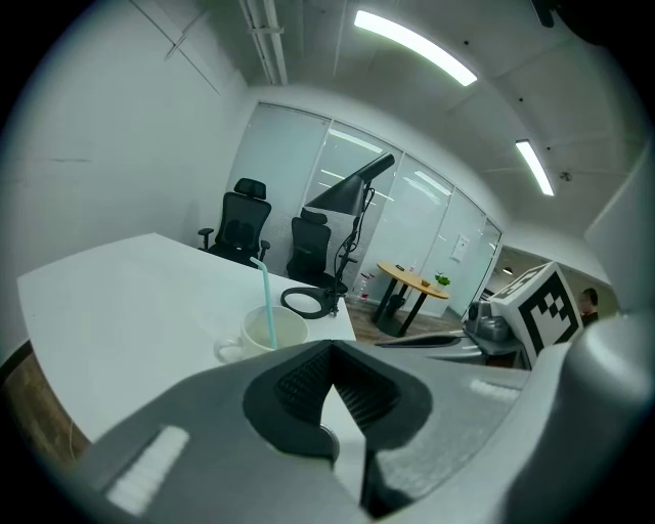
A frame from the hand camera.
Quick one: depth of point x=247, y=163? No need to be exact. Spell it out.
one hundred sixty-nine centimetres

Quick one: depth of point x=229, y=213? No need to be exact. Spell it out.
one hundred thirty-seven centimetres

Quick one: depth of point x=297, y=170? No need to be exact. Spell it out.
one hundred seventy-eight centimetres

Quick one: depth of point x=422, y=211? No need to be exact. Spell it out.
two hundred five centimetres

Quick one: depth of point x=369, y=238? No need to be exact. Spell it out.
two hundred nine centimetres

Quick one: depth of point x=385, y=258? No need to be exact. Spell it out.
two hundred nineteen centimetres

